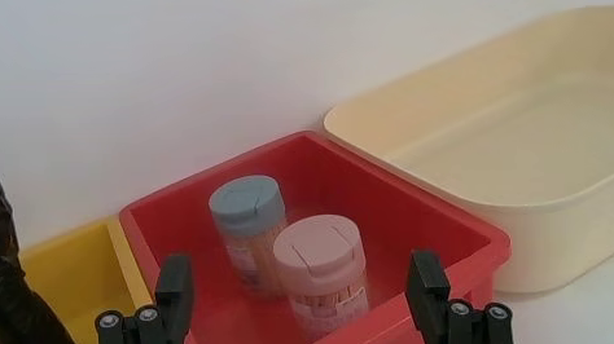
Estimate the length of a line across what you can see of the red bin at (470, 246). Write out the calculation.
Actual size ≈ 21.6 cm
Edges: (137, 265), (509, 250)
Size in the image = √((509 − 137)² + (265 − 250)²) = 372 px
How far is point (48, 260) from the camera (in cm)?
37.8
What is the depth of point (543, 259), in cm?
28.6
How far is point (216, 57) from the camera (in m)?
0.415
